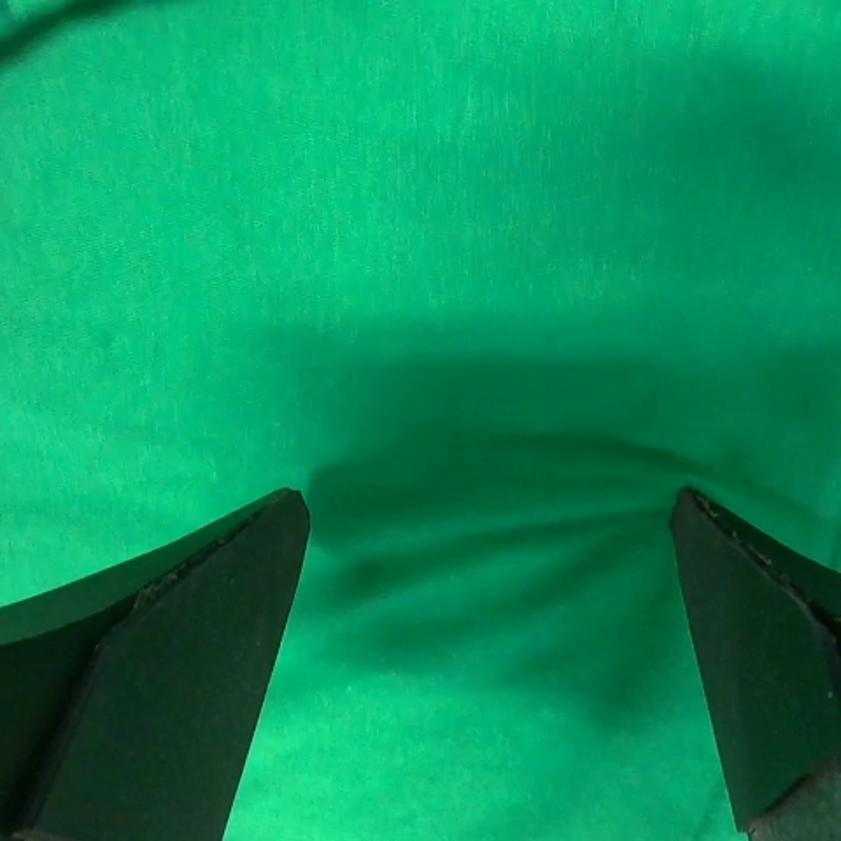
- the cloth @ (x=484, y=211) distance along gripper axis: 3.1 centimeters
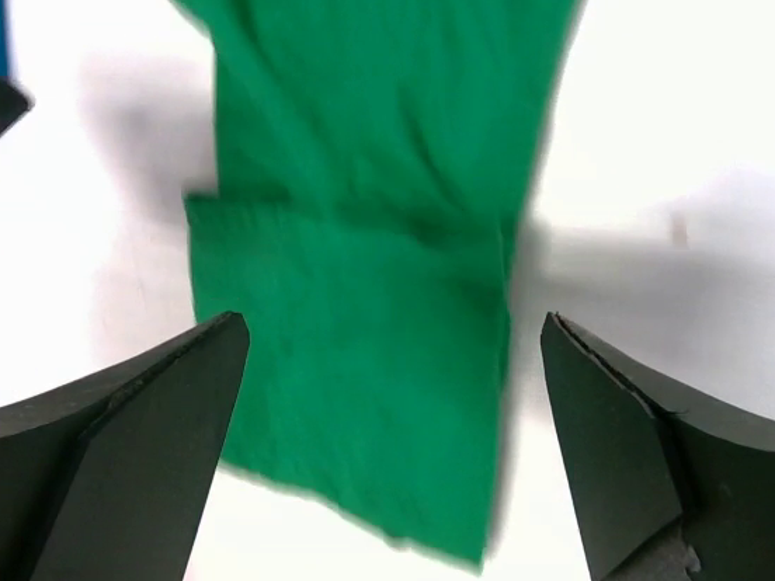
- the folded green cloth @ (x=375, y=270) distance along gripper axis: 9.1 centimeters
